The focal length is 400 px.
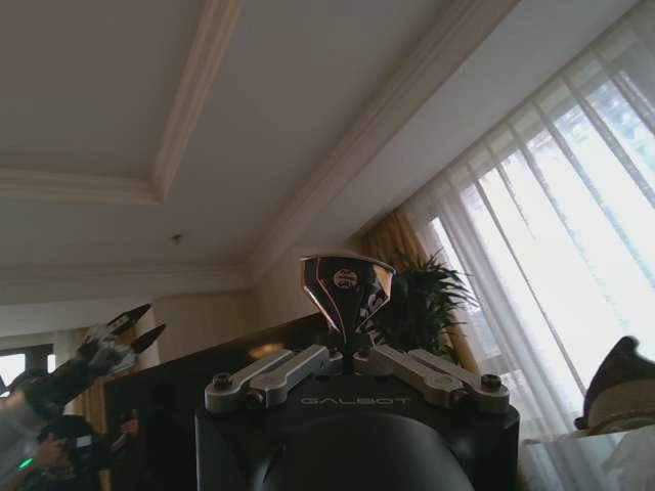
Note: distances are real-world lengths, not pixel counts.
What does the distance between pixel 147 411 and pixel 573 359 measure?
8.079 ft

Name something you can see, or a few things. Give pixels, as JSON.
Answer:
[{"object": "can", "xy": [348, 287]}]

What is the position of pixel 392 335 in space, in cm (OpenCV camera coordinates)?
(39.9, 49.9, 231.2)

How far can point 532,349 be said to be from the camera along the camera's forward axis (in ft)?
7.966

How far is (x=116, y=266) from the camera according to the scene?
116.80 inches

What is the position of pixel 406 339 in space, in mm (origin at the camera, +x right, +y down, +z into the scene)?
(466, 507, 2239)

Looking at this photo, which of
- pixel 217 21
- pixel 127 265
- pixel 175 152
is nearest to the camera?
pixel 217 21

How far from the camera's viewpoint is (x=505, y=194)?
8.419 ft

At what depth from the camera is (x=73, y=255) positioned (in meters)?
2.636

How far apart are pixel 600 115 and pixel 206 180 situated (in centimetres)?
222.8

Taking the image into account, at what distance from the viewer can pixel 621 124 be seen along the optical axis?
80.83 inches

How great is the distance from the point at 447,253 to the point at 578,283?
90.1cm

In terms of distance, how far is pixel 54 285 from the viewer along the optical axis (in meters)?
2.655

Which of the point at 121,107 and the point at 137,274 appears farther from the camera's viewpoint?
the point at 137,274

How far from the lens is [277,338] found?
261.9 centimetres

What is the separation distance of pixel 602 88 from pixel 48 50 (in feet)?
8.583

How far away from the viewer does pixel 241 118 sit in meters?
2.031

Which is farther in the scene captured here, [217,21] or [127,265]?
[127,265]
